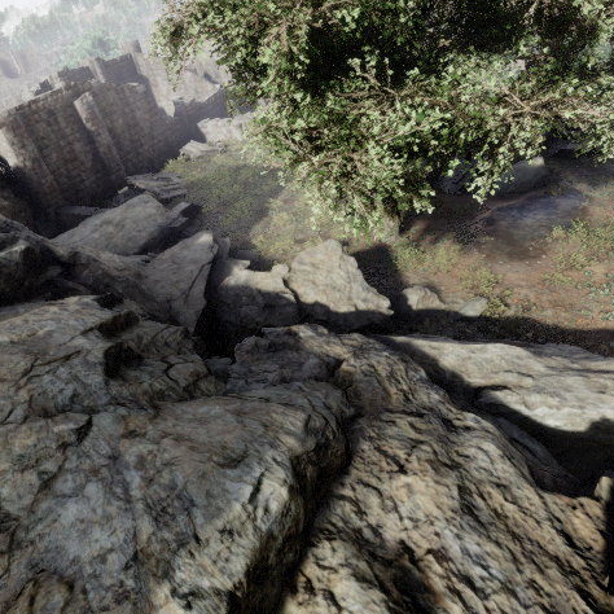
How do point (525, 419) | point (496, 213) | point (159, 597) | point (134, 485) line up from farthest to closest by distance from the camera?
point (496, 213) → point (525, 419) → point (134, 485) → point (159, 597)

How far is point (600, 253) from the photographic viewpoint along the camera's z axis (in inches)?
494

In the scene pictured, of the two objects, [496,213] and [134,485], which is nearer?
[134,485]

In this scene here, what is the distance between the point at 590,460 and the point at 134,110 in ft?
102

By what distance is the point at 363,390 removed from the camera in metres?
6.16

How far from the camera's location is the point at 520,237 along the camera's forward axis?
556 inches

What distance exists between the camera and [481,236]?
14507 millimetres

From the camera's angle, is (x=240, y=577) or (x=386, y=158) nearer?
(x=240, y=577)

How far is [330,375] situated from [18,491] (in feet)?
14.0

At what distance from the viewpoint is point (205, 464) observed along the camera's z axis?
3862 mm

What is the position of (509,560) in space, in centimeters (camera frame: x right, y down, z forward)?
(183, 230, 423)

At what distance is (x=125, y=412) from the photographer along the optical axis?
185 inches

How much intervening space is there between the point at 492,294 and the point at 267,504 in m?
10.5

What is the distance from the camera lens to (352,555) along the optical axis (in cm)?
396

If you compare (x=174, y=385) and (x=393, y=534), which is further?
(x=174, y=385)

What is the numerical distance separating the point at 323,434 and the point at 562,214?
1374 centimetres

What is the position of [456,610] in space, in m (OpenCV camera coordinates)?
(1.18, 2.43, 3.72)

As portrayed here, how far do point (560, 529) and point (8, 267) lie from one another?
10.3m

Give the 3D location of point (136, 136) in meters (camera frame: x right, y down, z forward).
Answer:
(-12.56, -12.54, 28.39)

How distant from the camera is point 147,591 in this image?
3.05 meters

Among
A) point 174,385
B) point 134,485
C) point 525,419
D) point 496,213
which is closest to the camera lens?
point 134,485

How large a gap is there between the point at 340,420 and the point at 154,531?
2.55 metres

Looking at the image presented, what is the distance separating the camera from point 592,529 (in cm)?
479
